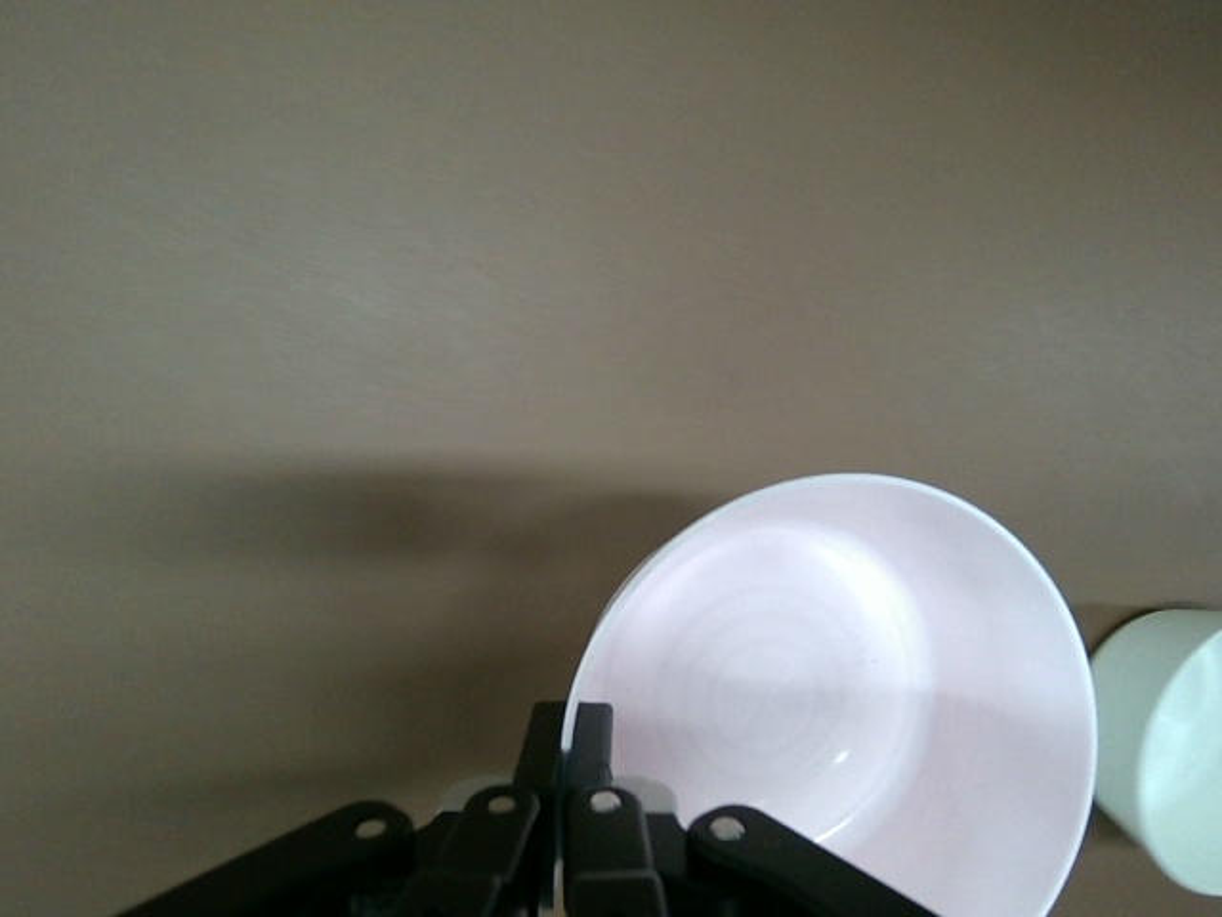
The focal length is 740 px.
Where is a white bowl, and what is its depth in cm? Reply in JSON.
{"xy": [841, 688], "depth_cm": 19.2}
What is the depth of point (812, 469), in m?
0.28
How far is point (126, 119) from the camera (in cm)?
21.2
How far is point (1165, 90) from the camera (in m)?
0.30
